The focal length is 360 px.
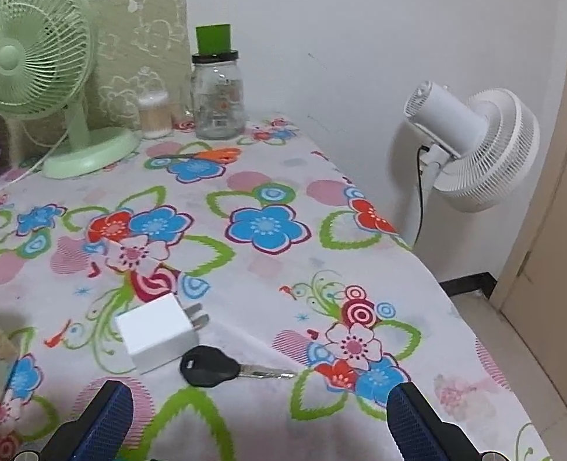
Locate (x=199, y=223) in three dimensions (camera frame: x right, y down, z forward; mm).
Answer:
(-84, -8, 354)

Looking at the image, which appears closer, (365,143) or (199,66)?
(199,66)

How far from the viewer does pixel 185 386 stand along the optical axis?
0.203 meters

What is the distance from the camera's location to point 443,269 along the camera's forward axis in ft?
3.733

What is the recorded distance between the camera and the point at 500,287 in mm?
1184

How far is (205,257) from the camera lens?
309 millimetres

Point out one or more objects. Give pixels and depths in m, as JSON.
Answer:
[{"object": "key", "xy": [224, 365], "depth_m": 0.215}, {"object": "white floor fan", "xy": [476, 146], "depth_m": 0.619}, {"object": "adapter", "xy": [158, 333], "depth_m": 0.209}]

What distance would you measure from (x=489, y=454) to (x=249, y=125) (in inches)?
23.91

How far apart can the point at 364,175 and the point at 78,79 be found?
646 mm

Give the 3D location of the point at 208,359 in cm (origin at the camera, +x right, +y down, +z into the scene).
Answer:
(-4.8, 8.3, 21.8)

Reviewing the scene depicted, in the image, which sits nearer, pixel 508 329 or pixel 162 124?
pixel 162 124

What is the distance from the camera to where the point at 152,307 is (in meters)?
0.227

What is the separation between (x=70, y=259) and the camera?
1.008 feet

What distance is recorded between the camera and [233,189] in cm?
41.3

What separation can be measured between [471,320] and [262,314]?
3.969 feet

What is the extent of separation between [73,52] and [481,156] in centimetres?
67.8

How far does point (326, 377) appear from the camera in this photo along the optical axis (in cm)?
21.1

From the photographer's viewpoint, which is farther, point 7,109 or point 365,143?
point 365,143
